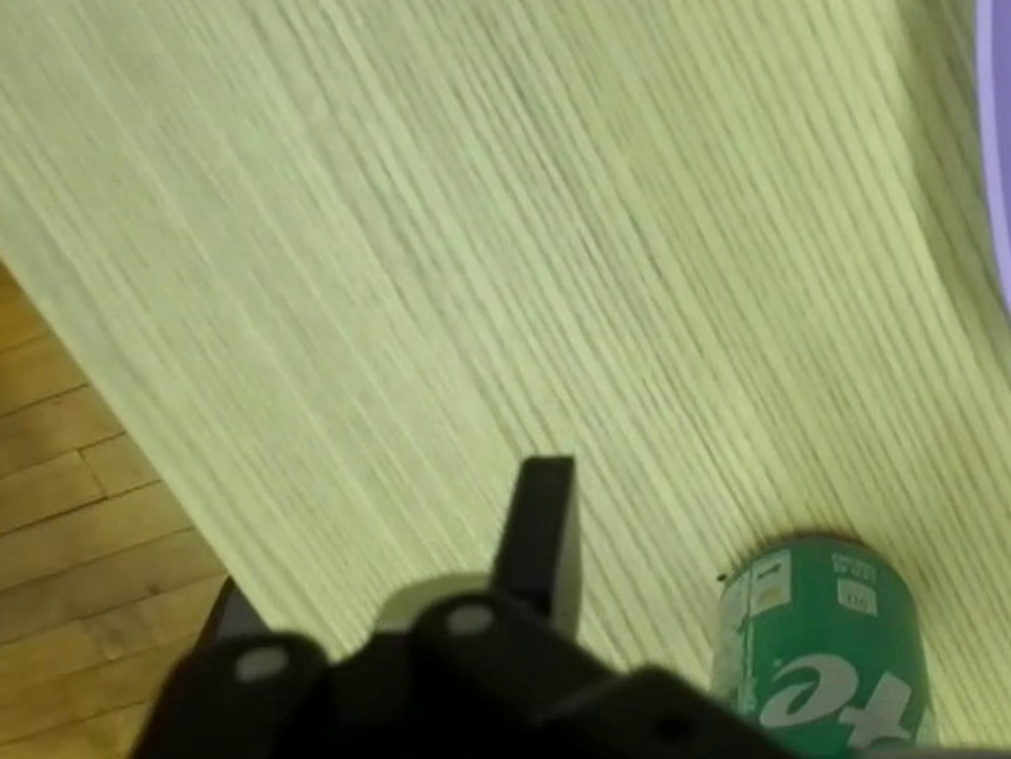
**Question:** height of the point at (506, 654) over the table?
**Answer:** 20.6 centimetres.

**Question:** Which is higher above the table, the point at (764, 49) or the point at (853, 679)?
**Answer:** The point at (853, 679).

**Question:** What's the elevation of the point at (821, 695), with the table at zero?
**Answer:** 7.6 centimetres.

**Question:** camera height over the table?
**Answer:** 29.3 centimetres.

